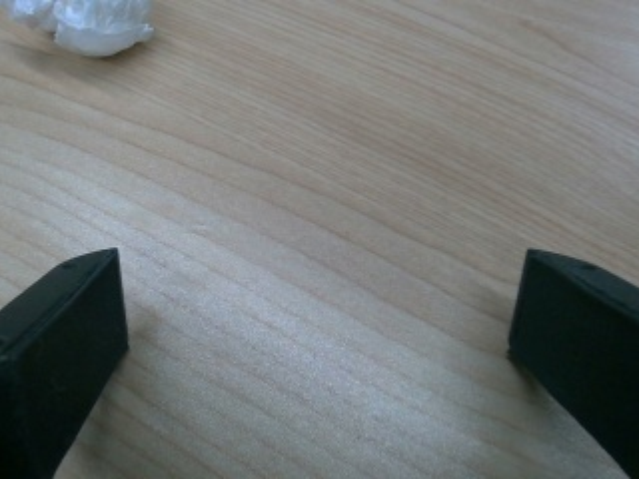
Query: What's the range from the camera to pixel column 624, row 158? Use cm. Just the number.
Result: 13.5
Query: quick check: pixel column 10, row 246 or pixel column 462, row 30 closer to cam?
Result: pixel column 10, row 246
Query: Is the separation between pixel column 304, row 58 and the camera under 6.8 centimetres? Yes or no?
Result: No
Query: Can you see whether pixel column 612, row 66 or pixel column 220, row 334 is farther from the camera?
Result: pixel column 612, row 66
